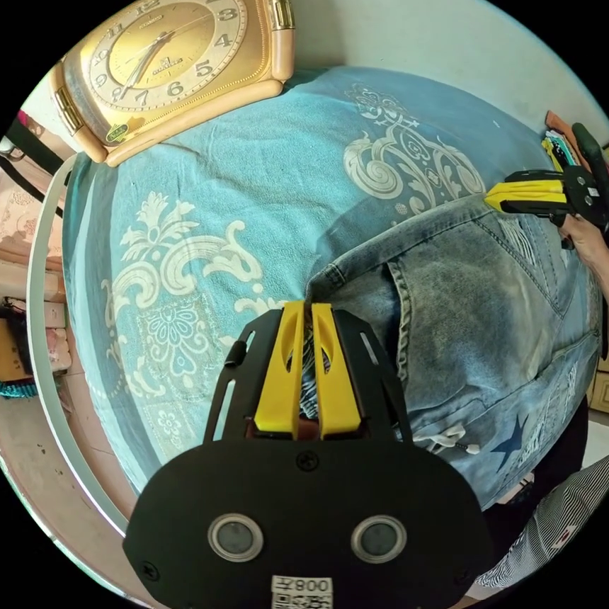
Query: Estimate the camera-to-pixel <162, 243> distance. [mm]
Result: 239 millimeters
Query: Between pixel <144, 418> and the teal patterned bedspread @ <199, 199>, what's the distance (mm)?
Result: 349 millimeters
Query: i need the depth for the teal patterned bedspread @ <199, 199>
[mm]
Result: 242 millimeters
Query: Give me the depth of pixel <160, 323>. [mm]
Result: 233 millimeters
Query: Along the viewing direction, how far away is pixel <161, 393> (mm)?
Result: 226 millimeters
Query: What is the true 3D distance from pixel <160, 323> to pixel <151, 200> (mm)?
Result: 203 millimeters
